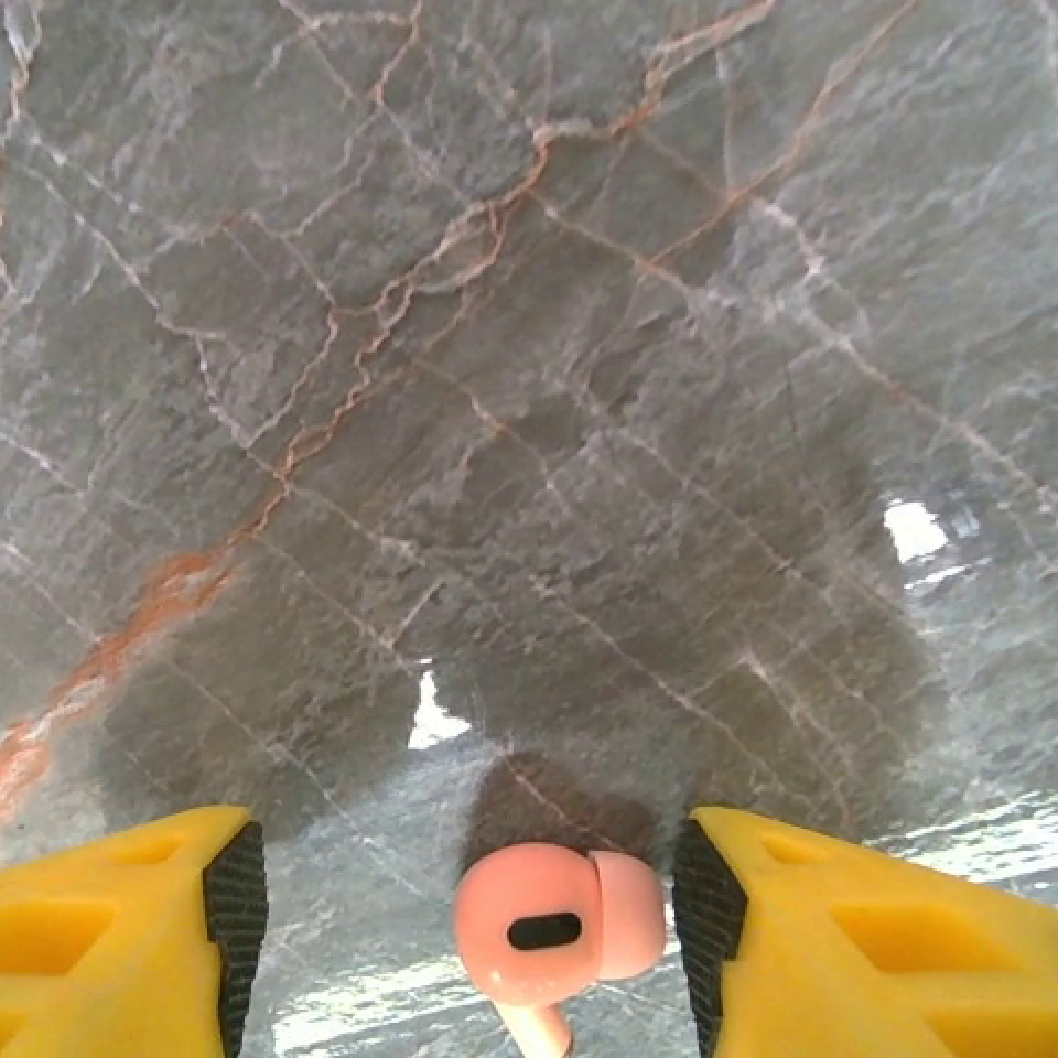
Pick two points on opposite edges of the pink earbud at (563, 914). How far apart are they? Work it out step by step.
Real size ≈ 1.9 cm
Endpoints: (488, 994), (622, 853)
Apparent size = √((622 - 488)² + (994 - 853)²) = 195 px
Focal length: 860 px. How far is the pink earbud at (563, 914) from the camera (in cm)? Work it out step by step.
Distance = focal length · real size / apparent size = 860 · 1.9 / 195 = 8.4 cm
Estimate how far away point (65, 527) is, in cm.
8.6
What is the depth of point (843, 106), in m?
0.065
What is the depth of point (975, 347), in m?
0.070
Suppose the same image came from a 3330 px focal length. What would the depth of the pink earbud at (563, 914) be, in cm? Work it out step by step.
Distance = focal length · real size / apparent size = 3330 · 1.9 / 195 = 32.4 cm
